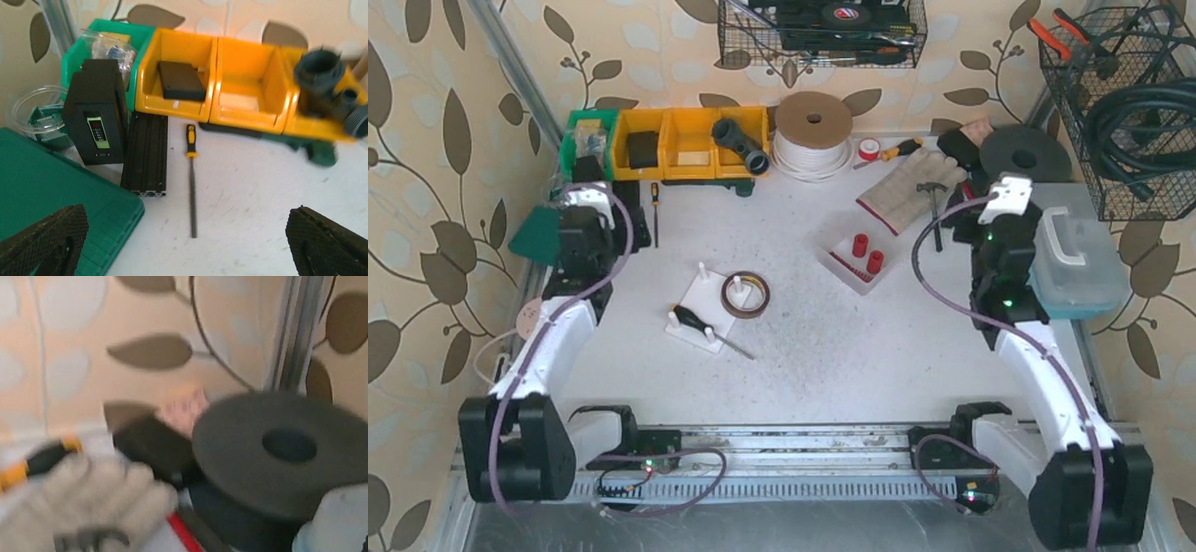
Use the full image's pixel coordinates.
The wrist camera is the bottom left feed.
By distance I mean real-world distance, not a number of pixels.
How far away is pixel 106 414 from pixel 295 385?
10.33 inches

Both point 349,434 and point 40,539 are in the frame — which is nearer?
point 40,539

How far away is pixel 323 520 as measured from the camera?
31.2 centimetres

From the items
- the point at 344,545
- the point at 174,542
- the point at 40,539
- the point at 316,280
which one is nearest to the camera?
the point at 344,545

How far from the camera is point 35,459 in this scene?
1.536 feet

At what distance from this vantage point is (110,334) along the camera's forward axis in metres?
0.510

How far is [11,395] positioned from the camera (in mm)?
518

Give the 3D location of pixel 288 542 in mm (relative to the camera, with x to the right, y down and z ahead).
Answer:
(90, 112, 390)

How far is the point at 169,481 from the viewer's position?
0.457 metres

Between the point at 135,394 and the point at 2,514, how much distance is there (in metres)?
0.225

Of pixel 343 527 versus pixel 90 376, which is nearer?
pixel 343 527

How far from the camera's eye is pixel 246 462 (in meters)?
0.423

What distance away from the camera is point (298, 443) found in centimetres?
46.6

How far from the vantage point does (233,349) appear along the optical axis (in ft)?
1.906

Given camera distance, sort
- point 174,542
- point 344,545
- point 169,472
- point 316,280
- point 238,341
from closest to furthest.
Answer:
point 344,545
point 174,542
point 169,472
point 316,280
point 238,341

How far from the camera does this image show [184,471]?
462 millimetres

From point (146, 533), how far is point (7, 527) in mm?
136

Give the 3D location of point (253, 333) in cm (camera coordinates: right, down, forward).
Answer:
(9.0, -10.6, 57.6)

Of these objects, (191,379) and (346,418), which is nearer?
(346,418)

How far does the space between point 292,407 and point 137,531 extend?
8.81 inches

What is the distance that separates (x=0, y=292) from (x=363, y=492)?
0.387 metres

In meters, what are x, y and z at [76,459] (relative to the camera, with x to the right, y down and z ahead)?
(-0.118, 0.050, 0.467)

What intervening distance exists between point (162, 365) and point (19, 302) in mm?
195
